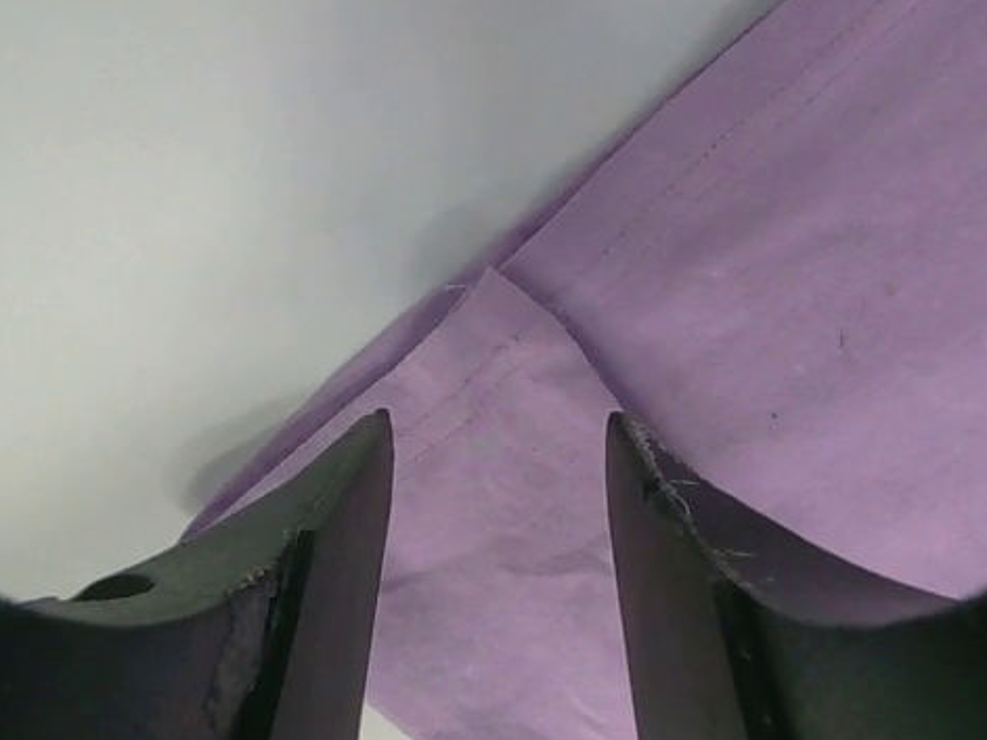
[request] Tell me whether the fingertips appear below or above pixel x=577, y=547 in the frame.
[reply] In the frame, the fingertips are above pixel x=577, y=547.
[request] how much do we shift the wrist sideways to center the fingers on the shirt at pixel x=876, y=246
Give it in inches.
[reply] 3.3 in to the right, approximately.
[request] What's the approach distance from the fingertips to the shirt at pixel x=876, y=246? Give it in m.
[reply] Roughly 0.042 m ahead of the tips.
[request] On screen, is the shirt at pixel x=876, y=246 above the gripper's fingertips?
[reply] Yes.
